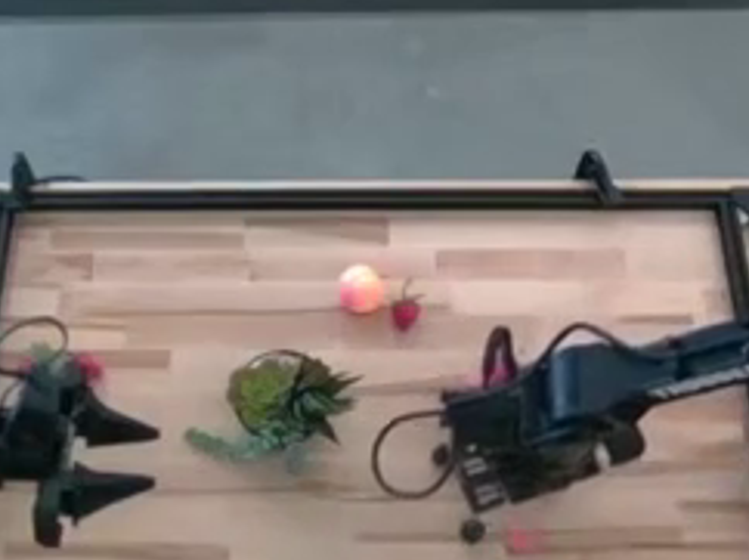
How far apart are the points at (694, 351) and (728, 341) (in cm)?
2.7
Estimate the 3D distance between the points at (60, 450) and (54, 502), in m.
0.07
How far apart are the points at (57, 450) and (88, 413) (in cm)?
4.6
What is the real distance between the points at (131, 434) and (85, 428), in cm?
4.5
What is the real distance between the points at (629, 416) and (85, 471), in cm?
46.4
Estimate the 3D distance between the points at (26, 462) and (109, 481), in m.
0.08
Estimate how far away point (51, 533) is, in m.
0.84
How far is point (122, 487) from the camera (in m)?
0.89
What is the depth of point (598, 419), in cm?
78.6
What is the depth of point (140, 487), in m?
0.90
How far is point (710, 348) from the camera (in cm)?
73.1
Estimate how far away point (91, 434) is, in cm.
94.5
